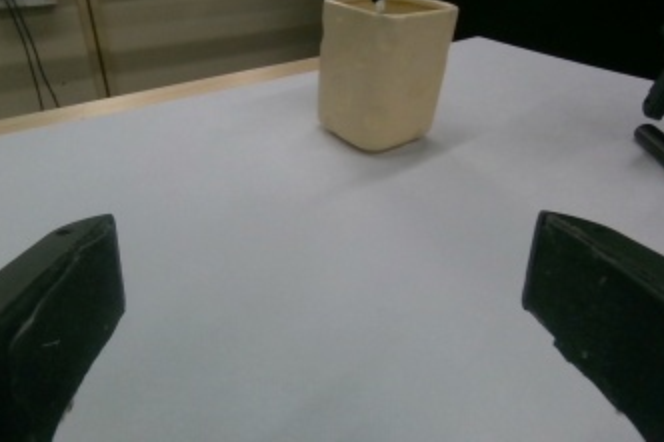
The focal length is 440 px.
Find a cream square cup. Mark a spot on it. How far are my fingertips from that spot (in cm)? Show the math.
Where the fingertips would meet: pixel (317, 231), depth ~ 11.4 cm
Cream square cup: pixel (385, 49), depth ~ 30.2 cm
Forward = object depth - fingertip depth = 30.2 - 11.4 = 18.8 cm
Right of the fingertips ~ 6.3 cm
Down from the fingertips ~ -11.5 cm
Straight-line distance = sqrt(forward**2 + right**2 + down**2) = sqrt(18.8**2 + 6.3**2 + (-11.5)**2) = 22.9 cm
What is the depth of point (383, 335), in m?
0.209
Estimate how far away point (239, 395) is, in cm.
18.2
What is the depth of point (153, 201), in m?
0.296
